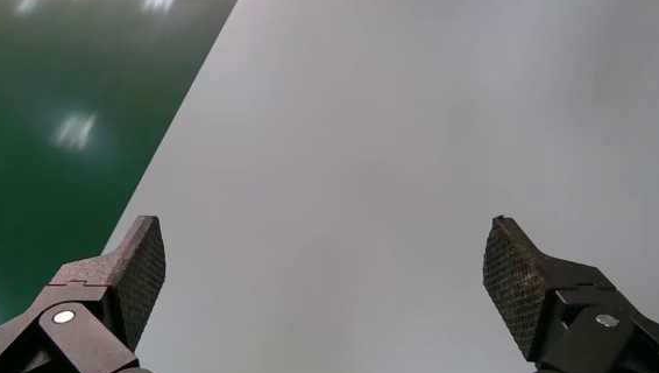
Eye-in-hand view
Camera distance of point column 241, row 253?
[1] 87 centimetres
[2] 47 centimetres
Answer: 2
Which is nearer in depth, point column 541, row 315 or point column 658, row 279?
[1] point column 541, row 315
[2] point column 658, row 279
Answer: 1
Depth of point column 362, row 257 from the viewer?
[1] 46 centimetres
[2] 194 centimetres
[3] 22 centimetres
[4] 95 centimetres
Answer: 1
